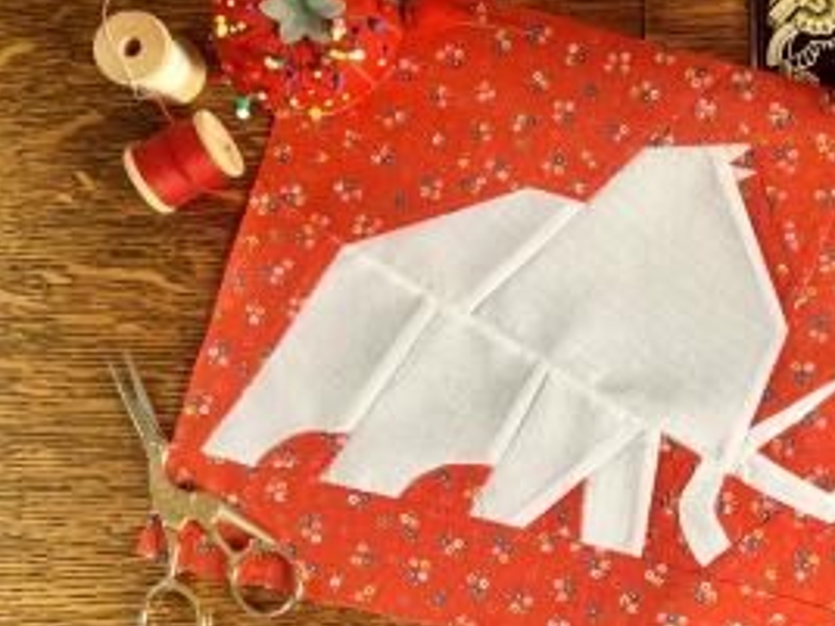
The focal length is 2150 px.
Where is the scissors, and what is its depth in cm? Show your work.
Location: (204, 521)
Endpoints: (123, 356), (253, 615)
Size in pixels = sqrt((253 - 123)^2 + (615 - 356)^2) = 290 px
True size ≈ 10.6 cm
Depth = focal length * true size / size in pixels = 2150 * 10.6 / 290 = 78.6 cm
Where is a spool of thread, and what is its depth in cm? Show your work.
Location: (182, 163)
Endpoints: (132, 182), (232, 141)
Size in pixels = sqrt((232 - 132)^2 + (182 - 141)^2) = 108 px
True size ≈ 3.9 cm
Depth = focal length * true size / size in pixels = 2150 * 3.9 / 108 = 77.6 cm
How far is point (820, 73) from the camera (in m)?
0.80
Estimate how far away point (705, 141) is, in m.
0.80
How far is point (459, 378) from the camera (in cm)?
79.7
